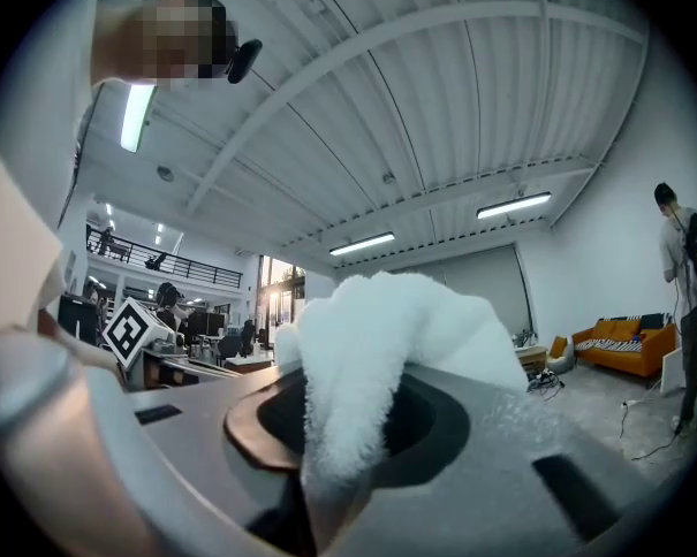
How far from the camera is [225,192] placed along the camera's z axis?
5.150 feet

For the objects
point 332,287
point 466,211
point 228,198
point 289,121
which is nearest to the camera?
point 289,121

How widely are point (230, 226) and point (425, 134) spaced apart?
3003mm

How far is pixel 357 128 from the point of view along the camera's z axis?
1248 mm

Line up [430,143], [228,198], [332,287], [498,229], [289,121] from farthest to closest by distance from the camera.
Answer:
1. [332,287]
2. [498,229]
3. [228,198]
4. [430,143]
5. [289,121]

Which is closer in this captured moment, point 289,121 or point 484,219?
point 289,121

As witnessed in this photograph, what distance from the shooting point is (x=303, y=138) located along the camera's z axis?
4.282ft

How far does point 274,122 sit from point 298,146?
331 millimetres

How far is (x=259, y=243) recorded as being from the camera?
118.54 inches

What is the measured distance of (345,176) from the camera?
1823 millimetres

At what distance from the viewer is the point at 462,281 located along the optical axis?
3.568 m

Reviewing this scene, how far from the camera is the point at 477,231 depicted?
10.431 ft

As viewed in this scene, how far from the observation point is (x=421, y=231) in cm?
319.4

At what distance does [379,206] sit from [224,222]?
2489mm

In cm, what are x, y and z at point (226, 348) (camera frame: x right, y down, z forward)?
(-202.3, 117.8, 243.7)

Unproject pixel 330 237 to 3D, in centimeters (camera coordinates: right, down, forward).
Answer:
(-32.0, -71.0, 293.7)

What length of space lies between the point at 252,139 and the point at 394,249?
3439mm

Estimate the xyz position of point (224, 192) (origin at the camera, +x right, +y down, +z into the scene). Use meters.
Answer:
(-1.392, -0.949, 1.560)

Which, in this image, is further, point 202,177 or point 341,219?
point 341,219

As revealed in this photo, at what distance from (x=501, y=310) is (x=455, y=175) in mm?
3053

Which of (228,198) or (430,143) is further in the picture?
(228,198)

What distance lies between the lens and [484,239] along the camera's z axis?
127.37 inches

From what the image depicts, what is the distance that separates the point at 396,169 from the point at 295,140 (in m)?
1.136
